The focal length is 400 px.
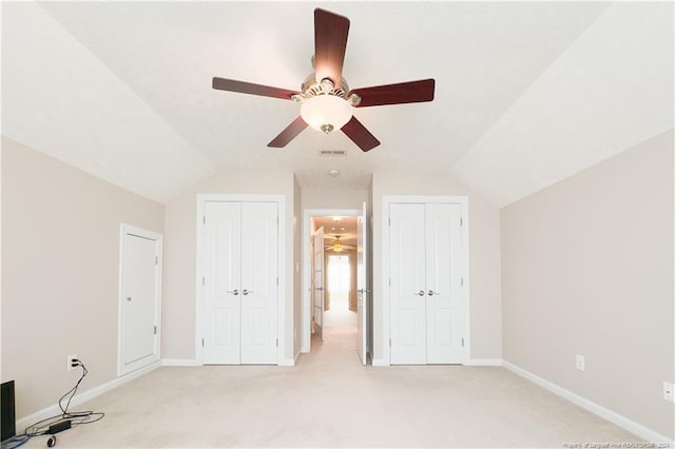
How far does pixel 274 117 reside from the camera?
11.7 feet

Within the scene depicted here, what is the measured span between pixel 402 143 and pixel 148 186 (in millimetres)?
2835

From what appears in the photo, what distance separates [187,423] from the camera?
3076 millimetres

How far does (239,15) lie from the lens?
7.22ft

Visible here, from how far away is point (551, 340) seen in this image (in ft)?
12.8

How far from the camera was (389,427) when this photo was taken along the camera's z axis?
2.98 meters

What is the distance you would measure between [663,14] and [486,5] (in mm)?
847

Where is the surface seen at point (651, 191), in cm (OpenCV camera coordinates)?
(214, -23, 274)

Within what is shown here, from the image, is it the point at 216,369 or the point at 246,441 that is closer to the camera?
the point at 246,441

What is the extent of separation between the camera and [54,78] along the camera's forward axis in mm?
2555

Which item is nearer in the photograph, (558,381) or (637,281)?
(637,281)

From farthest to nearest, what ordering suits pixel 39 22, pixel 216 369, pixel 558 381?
pixel 216 369 → pixel 558 381 → pixel 39 22

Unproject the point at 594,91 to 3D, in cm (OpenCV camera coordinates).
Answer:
(168, -87, 262)

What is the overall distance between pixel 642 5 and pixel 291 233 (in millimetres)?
4011

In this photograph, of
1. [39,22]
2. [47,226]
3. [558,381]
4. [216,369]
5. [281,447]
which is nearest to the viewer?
[39,22]

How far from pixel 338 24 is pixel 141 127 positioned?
7.94 ft

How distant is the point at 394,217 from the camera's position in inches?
203

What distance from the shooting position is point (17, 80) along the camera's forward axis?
244 centimetres

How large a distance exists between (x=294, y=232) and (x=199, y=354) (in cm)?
193

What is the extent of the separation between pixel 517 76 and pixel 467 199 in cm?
255

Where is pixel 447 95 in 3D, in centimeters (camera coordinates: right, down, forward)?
(86, -101, 312)

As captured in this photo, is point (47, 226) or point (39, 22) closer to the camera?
point (39, 22)

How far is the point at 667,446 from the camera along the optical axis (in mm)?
2564
